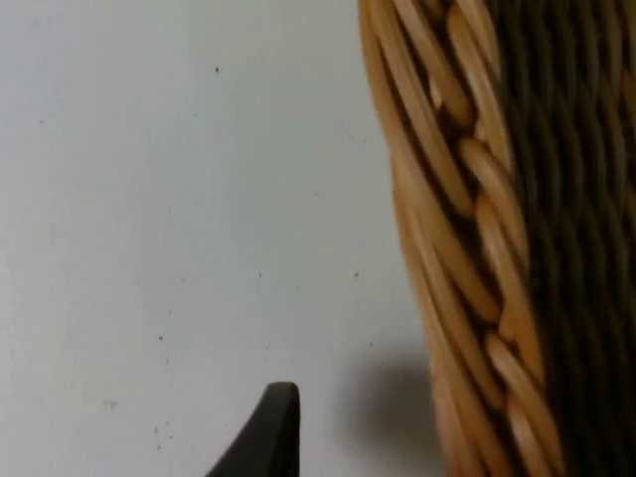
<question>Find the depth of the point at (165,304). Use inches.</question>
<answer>5.6 inches</answer>
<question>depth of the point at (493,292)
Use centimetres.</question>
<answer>9.9 centimetres</answer>
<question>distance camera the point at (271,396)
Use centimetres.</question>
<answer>10.8 centimetres</answer>
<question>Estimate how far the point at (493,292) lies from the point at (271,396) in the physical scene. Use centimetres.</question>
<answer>4.2 centimetres</answer>
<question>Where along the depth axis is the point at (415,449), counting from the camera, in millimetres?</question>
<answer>146 millimetres</answer>
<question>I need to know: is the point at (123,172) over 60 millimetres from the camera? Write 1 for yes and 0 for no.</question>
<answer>1</answer>
